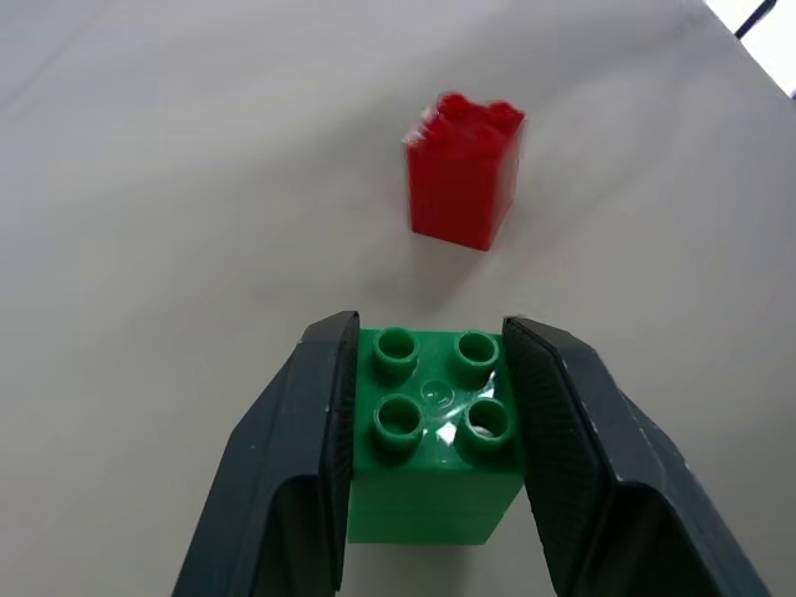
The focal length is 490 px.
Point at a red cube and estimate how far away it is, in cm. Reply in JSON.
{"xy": [463, 149], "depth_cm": 14.8}
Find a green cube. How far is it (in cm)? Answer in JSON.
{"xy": [438, 454], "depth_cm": 8.0}
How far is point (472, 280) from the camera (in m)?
0.161
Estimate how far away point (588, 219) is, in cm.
17.1
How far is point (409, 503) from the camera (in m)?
0.089
